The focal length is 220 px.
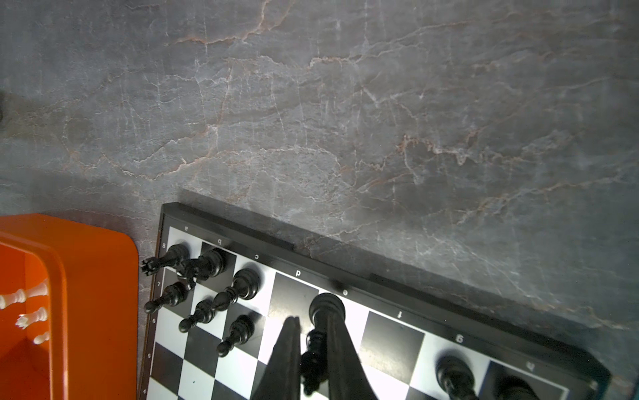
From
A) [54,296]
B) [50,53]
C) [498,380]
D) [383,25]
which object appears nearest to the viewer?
[498,380]

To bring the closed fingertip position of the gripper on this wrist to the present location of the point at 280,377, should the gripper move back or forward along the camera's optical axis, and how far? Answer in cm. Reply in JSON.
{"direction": "back", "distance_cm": 3.3}

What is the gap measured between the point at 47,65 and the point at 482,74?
1.316 feet

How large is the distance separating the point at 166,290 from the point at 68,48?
25.5 centimetres

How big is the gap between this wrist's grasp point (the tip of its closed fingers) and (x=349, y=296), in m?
0.048

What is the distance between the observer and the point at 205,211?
0.613ft

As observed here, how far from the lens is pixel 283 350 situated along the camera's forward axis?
72 millimetres

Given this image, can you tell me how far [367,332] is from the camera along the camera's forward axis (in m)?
0.134

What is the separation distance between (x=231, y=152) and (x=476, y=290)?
0.609 feet

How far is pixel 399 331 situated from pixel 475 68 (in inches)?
5.72

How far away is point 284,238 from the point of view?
16.6 cm

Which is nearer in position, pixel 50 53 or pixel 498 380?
pixel 498 380

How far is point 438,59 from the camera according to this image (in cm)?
13.0

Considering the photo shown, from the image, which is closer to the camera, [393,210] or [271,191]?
[393,210]

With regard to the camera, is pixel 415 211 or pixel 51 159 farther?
pixel 51 159

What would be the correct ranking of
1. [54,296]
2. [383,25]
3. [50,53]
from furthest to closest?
[50,53] > [54,296] > [383,25]

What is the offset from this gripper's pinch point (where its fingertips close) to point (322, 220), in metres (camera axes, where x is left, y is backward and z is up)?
(-0.008, -0.062, 0.037)

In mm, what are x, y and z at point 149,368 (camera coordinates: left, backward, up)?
(141, -194, -138)

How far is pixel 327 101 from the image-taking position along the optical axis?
0.151 meters

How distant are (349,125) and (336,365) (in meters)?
0.123

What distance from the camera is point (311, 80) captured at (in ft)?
0.502

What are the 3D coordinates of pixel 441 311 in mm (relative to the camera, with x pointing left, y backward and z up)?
(-71, -123, -58)

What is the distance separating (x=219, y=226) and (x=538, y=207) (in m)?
0.196

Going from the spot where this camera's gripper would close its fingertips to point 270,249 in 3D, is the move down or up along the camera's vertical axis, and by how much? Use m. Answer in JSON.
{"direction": "up", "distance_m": 0.018}

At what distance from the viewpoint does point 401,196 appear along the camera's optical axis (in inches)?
5.51

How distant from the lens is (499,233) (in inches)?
4.94

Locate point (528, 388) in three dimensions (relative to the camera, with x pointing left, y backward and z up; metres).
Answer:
(-0.108, -0.111, -0.088)
